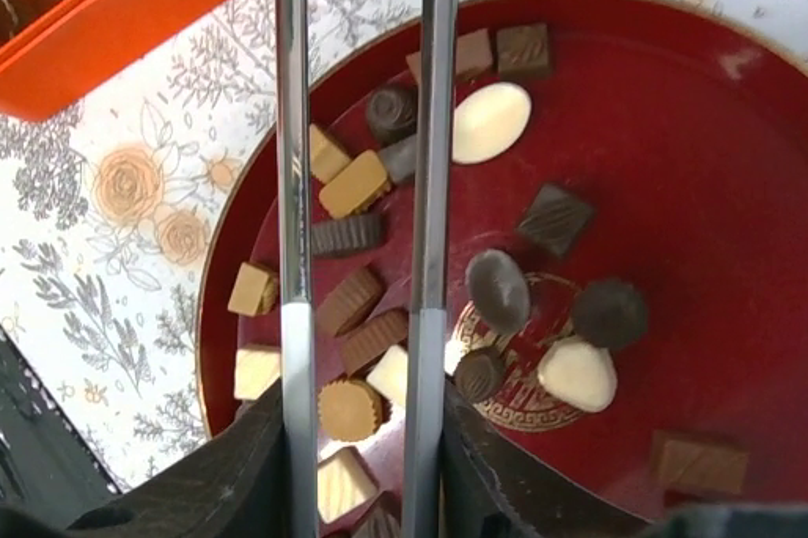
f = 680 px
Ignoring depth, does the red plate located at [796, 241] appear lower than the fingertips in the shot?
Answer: Nope.
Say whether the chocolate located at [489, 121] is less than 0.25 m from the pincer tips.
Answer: Yep.
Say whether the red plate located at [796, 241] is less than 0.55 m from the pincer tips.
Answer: Yep.
